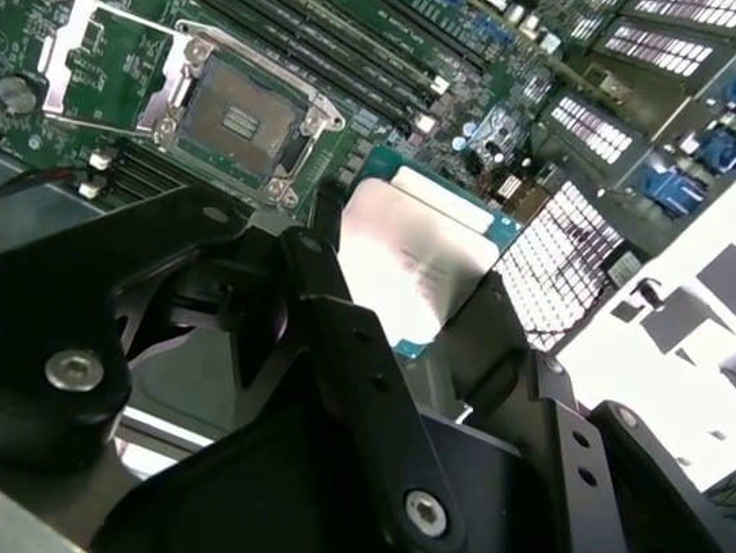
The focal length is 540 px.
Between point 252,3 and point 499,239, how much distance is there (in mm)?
200

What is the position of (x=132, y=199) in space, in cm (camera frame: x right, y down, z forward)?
(-14.5, -4.7, 32.5)

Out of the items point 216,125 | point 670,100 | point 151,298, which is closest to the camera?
point 151,298

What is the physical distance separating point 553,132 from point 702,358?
10.17 inches

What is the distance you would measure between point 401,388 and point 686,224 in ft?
0.482

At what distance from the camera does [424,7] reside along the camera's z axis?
10.93 inches

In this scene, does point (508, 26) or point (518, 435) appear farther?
point (508, 26)

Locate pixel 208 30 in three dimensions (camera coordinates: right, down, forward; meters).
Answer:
(-0.083, -0.128, 0.278)

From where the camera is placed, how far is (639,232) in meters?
0.218

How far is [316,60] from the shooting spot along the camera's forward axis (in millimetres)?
288

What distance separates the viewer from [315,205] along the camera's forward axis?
0.140 m

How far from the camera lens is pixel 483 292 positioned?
0.486 ft

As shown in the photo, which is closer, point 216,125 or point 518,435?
point 518,435

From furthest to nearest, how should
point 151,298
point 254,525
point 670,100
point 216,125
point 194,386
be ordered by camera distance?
point 216,125
point 194,386
point 670,100
point 151,298
point 254,525

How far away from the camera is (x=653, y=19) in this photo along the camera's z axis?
249mm

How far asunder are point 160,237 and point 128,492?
4.6 centimetres

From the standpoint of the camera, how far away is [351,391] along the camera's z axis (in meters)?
0.075

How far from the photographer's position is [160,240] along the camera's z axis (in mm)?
94

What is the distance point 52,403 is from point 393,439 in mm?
42

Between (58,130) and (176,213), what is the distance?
25.6 cm

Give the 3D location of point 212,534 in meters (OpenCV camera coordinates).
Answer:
(-0.017, 0.028, 0.057)

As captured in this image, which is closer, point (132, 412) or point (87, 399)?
point (87, 399)

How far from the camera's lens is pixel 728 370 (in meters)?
0.426
